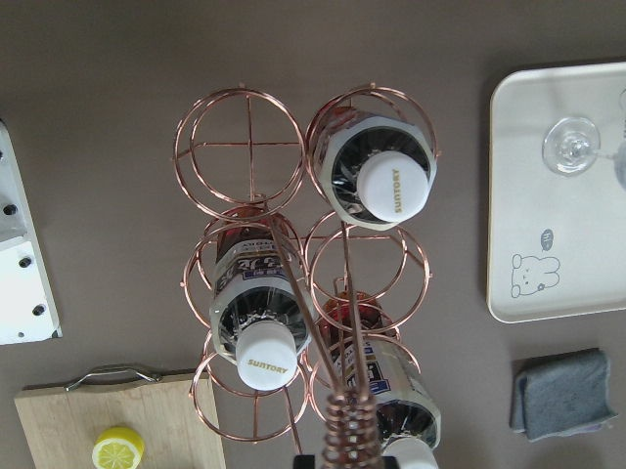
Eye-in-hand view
[request] Depth ordering question: the spot at (71, 204) in front of the spot at (621, 450) relative to the camera? (Y/N)
[reply] Y
[request] What's the distance from my viewpoint to the spot at (446, 169)? A rough figure will do.
[reply] approx. 529 millimetres
[request] I need the actual distance from the spot at (387, 272) to the spot at (570, 300), not the on-screen one. A rough figure will do.
[reply] approx. 247 millimetres
[request] Which of the spot at (120, 136) and the spot at (517, 328) is at the greater distance from the camera?
[reply] the spot at (517, 328)
[request] In this picture, how far from the camera is the spot at (570, 300)? A rough figure will do.
[reply] approx. 589 millimetres
[request] Tell me the distance from the viewpoint to the spot at (387, 272). A rough figure will do.
[reply] approx. 560 millimetres
[request] Between the spot at (446, 169) and the spot at (120, 136), how far is it? A rough figure will do.
[reply] approx. 365 millimetres
